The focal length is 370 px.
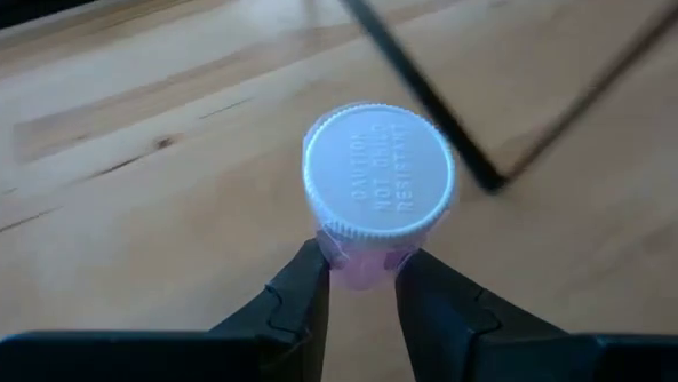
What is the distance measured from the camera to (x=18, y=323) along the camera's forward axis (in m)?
0.147

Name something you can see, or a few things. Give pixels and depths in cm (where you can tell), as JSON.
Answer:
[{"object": "white cap", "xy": [377, 172], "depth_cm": 6.5}, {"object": "small pink medicine bottle", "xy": [363, 259]}]

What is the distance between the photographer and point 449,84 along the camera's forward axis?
0.193 m

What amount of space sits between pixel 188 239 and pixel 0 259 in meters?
0.082

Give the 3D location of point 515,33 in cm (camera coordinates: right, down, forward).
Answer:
(9.8, -8.7, 20.6)

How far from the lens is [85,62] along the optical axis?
20.2 cm

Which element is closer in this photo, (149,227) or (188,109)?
(149,227)

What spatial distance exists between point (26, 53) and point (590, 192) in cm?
30.2

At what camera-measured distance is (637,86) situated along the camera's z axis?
7.53 inches

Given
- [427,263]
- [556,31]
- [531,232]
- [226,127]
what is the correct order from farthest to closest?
[556,31] → [226,127] → [531,232] → [427,263]

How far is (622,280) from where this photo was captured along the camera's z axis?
152 mm

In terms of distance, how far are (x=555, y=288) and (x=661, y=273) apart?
4.6cm

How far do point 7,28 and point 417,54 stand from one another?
23.5 cm

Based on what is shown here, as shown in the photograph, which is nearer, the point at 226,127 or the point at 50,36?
the point at 226,127

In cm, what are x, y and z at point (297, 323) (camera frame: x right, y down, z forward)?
(-0.7, 2.2, 6.0)

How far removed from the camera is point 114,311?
0.149m

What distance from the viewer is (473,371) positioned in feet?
0.200

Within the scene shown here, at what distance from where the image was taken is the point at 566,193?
16.8 centimetres
